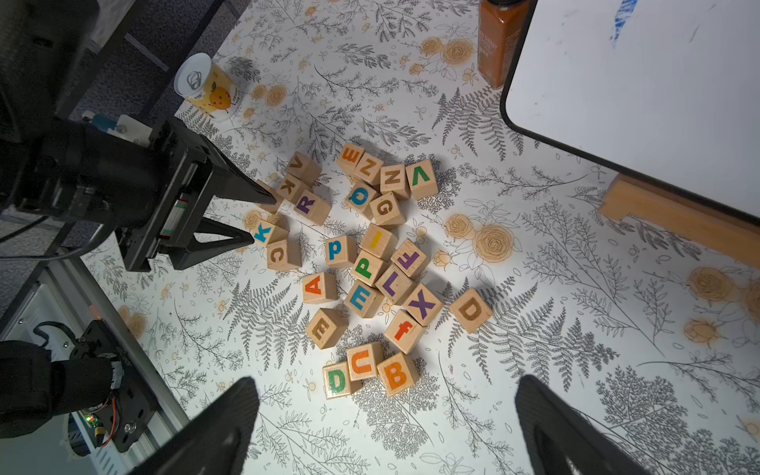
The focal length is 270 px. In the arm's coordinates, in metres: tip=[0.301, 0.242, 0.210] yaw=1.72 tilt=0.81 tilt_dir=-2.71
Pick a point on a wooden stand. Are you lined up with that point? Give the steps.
Wooden stand: at (690, 221)
Spot straight below the gripper: (439, 351)
Gap right in the image ≈ 0.195 m
Gap up in the image ≈ 0.092 m
Image right, in the arm's axes = (cos(yaw), sin(yaw)) = (cos(1.72), sin(1.72)) = (-0.149, 0.989)
Image up, in the arm's axes = (-sin(yaw), cos(yaw)) = (-0.989, -0.149)
Move = gap right * image right + gap up * image up = 0.195 * (-0.149, 0.989) + 0.092 * (-0.989, -0.149) = (-0.120, 0.179) m
Goal = tip + move = (0.301, 0.242) + (-0.120, 0.179) = (0.181, 0.421) m
Length of the move = sqrt((-0.120)^2 + 0.179^2) = 0.216 m
Lined up (within 0.02 m)? 0.216 >= 0.02, so no
